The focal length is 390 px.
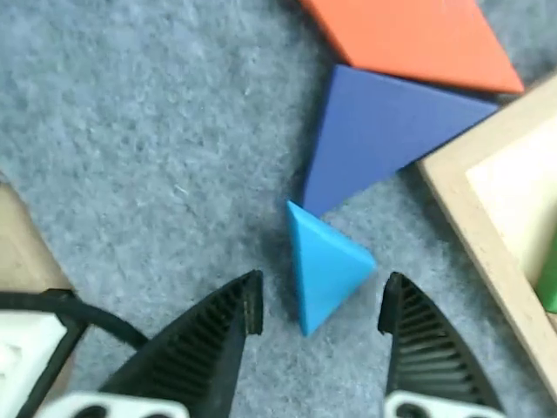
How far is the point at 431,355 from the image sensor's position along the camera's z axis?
88 millimetres

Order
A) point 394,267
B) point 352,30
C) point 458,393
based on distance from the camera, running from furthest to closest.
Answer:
point 394,267 > point 352,30 > point 458,393

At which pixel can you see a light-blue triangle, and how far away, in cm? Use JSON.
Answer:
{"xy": [326, 265], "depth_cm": 11.4}

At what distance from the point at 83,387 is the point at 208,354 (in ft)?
0.249

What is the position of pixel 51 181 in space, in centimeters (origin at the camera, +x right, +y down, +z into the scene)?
(-7.3, -0.9, 12.2)

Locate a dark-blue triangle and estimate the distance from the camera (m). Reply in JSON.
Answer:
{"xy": [378, 131], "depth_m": 0.110}

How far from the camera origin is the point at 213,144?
119 mm

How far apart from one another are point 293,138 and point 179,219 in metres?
0.044

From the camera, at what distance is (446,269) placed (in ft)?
0.416

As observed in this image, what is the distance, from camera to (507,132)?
0.361ft

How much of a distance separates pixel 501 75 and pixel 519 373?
0.099 meters

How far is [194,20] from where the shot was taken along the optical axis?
11.2 cm

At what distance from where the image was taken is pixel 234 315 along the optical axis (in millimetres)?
102

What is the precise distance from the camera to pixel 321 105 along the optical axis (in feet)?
0.377

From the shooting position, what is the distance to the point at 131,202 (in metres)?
0.122

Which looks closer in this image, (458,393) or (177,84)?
(458,393)

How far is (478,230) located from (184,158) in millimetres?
90

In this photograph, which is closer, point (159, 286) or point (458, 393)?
point (458, 393)

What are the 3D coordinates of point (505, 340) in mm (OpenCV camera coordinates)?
(72, 44, 132)
